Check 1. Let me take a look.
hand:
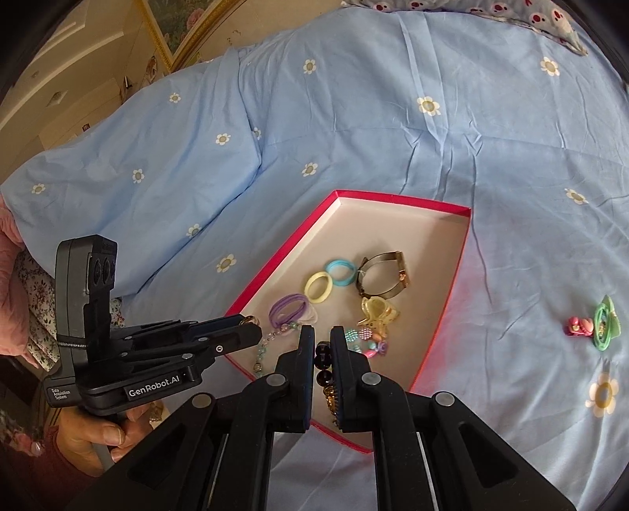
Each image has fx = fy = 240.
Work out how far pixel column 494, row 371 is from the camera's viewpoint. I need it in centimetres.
15.0
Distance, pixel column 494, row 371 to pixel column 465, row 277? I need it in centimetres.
11.2
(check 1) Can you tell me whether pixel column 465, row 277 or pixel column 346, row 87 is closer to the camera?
pixel column 465, row 277
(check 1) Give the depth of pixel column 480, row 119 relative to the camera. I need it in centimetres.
32.1
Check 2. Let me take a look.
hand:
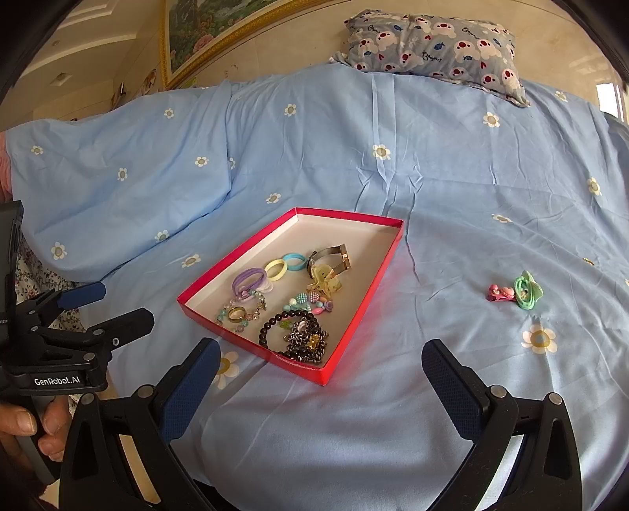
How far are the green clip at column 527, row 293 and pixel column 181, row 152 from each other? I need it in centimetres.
100.4
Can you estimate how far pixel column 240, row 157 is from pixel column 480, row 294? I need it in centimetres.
83.4
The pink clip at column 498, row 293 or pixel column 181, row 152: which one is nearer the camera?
pink clip at column 498, row 293
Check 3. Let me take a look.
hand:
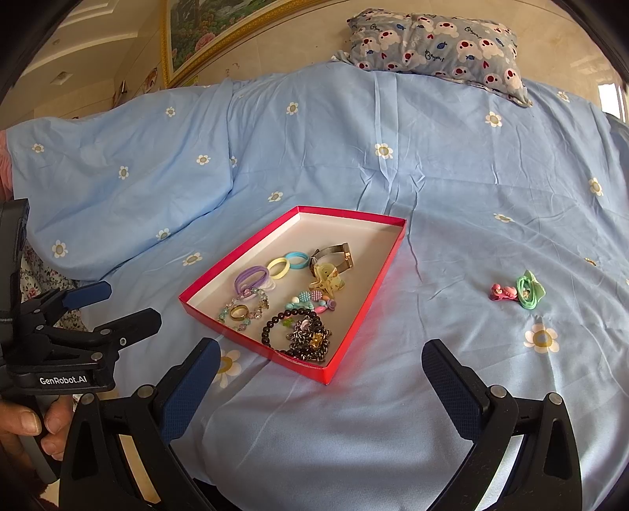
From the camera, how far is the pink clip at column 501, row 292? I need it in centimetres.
22.4
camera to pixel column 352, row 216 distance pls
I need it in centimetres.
41.3
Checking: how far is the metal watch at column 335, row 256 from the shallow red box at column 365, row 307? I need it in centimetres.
13.0
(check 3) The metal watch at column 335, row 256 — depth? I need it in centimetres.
34.8
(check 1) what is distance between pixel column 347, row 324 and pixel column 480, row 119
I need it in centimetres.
45.6
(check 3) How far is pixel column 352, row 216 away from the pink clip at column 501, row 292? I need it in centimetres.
27.2
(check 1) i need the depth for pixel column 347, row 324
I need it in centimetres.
24.1
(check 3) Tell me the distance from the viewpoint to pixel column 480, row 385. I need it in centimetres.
6.3
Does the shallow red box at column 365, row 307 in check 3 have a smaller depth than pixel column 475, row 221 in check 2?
yes
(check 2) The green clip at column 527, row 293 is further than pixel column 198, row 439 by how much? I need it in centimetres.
6.8
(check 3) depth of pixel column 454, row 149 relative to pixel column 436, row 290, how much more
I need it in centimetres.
21.4
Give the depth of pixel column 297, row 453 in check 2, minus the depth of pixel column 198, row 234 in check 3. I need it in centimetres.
-44.2
